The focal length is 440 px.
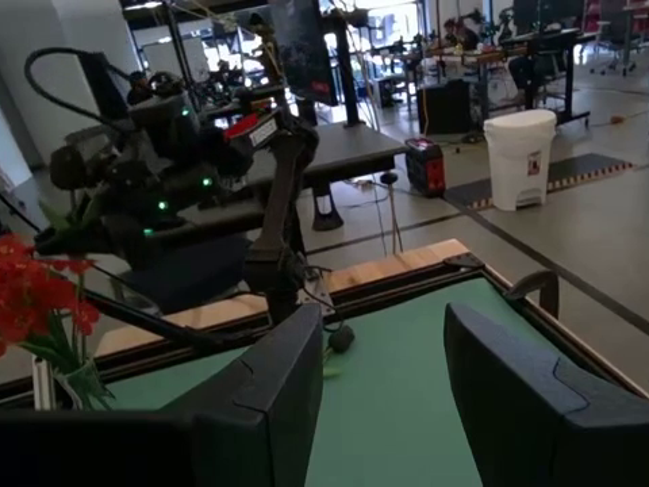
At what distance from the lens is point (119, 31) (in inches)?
204.28

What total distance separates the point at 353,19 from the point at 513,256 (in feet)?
5.506

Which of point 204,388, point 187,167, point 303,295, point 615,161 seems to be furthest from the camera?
point 615,161

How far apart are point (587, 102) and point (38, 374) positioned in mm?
5851

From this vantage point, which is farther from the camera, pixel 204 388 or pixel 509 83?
pixel 509 83

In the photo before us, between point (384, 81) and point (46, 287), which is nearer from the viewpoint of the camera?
point (46, 287)

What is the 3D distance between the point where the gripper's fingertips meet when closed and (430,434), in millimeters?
478

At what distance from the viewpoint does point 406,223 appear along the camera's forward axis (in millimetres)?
3135

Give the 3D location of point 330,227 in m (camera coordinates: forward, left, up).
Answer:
(3.319, -0.051, 0.117)

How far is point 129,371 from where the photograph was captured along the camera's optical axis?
29.02 inches

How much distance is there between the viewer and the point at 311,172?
46.65 inches

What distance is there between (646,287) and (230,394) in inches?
98.30

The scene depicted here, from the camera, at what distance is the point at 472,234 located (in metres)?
2.801

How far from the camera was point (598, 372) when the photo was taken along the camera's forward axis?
0.541 metres

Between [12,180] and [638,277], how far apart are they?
6.261 m

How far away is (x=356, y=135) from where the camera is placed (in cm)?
145.1

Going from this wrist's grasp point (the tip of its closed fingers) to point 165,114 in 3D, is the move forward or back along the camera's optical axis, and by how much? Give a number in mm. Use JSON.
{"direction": "forward", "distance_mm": 373}

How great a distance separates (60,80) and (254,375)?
614.7 cm

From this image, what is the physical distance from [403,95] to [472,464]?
17.897 ft

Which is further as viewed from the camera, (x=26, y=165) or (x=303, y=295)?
(x=26, y=165)

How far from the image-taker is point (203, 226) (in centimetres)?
118.0

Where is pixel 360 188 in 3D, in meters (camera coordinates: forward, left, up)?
(3.933, -0.327, 0.490)

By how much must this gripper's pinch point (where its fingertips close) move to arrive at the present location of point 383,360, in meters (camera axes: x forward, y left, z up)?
(0.545, -0.073, -0.156)

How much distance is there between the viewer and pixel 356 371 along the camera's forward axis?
644 millimetres

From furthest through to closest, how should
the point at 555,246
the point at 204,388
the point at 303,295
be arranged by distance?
1. the point at 555,246
2. the point at 303,295
3. the point at 204,388

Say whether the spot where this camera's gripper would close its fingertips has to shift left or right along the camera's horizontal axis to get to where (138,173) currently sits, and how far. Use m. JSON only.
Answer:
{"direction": "left", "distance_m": 0.217}

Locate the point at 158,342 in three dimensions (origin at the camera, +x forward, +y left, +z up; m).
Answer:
(0.791, 0.292, -0.176)
